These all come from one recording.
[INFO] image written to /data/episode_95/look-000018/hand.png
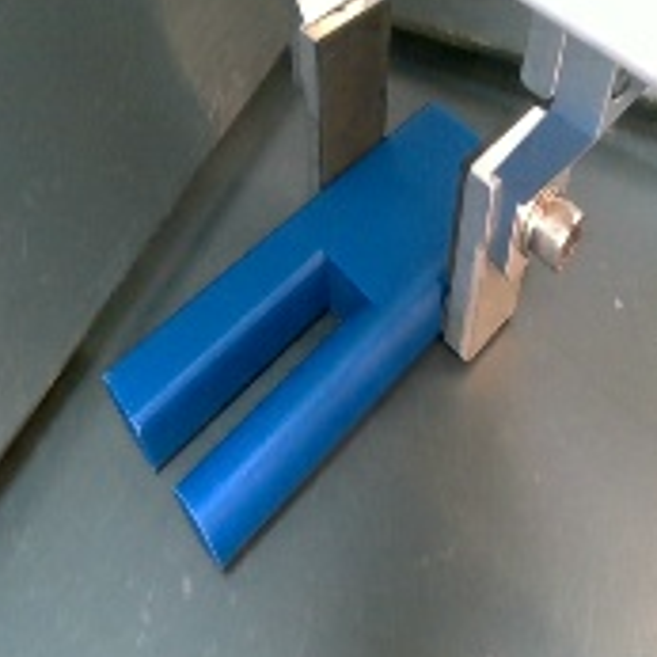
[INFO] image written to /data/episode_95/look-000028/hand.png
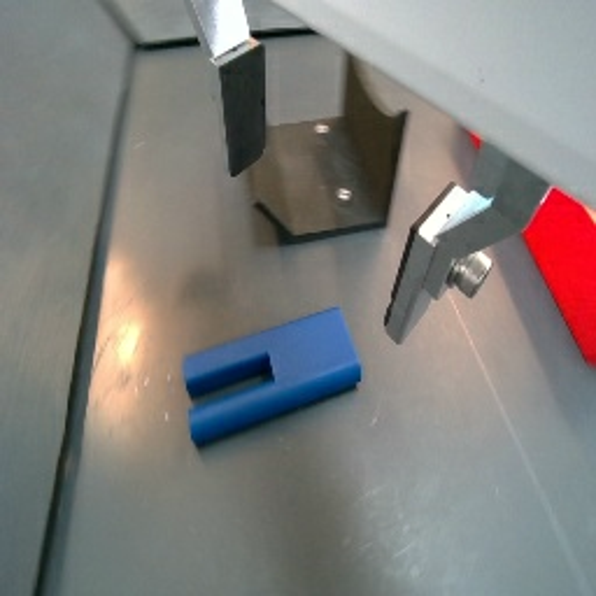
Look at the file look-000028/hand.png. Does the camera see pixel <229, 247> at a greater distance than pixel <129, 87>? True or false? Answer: false
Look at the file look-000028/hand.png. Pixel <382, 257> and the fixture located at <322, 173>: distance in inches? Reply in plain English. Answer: The direct distance between pixel <382, 257> and the fixture located at <322, 173> works out to 3.2 in.
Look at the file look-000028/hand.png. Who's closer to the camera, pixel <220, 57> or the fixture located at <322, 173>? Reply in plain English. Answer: Between pixel <220, 57> and the fixture located at <322, 173>, the one closer to the camera is pixel <220, 57>.
